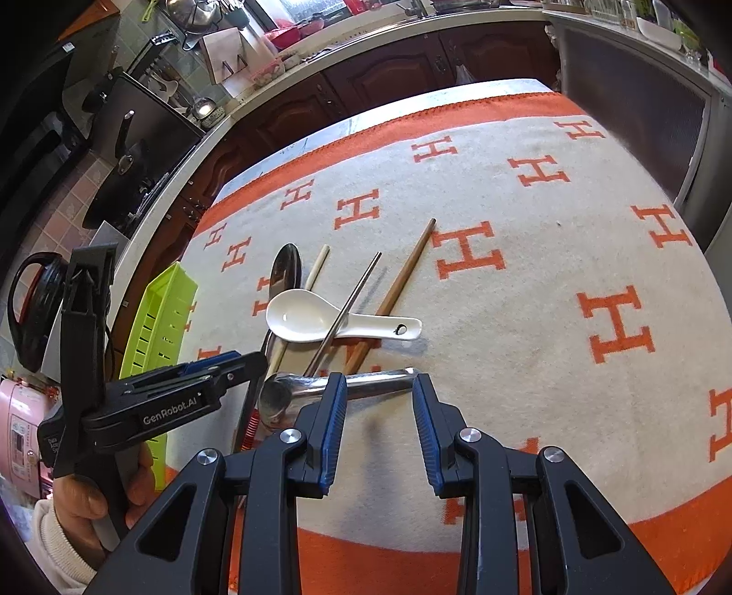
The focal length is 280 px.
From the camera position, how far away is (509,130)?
233mm

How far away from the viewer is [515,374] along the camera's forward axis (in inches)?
5.48

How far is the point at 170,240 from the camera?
512 mm

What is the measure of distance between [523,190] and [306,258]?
202mm

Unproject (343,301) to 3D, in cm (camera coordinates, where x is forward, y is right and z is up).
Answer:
(21.1, -2.7, 1.0)

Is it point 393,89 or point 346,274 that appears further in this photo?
point 393,89

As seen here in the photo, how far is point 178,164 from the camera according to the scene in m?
0.574

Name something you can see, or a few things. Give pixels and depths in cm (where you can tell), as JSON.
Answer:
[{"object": "short steel spoon", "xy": [352, 384]}, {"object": "cloth-covered table", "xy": [549, 256], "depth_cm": 16.0}, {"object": "pink appliance", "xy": [23, 435]}, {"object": "black kettle", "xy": [32, 302]}]

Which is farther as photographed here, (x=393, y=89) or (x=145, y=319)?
(x=393, y=89)

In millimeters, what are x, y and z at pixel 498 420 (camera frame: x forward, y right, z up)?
(132, 64, -57)

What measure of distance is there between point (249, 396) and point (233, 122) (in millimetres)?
961

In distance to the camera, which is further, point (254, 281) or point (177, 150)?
point (177, 150)

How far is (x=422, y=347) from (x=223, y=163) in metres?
0.881

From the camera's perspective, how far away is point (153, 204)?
0.470 metres

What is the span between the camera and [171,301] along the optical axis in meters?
0.289

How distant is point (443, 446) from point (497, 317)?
105 millimetres

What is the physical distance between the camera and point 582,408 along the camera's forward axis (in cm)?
11.4

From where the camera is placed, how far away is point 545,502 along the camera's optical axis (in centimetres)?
5.2
